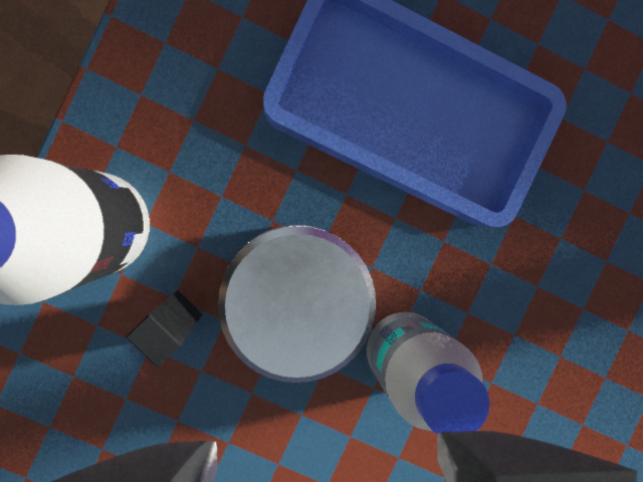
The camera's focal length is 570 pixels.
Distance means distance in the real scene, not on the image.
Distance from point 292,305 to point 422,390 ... 3.4 inches
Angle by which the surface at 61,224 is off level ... 61 deg
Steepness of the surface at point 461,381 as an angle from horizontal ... 0 deg
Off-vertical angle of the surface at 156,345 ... 90 deg
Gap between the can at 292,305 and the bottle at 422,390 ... 0.3 inches
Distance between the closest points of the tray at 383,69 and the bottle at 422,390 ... 2.5 inches
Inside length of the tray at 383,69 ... 5.5 inches
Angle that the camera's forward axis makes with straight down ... 6 deg
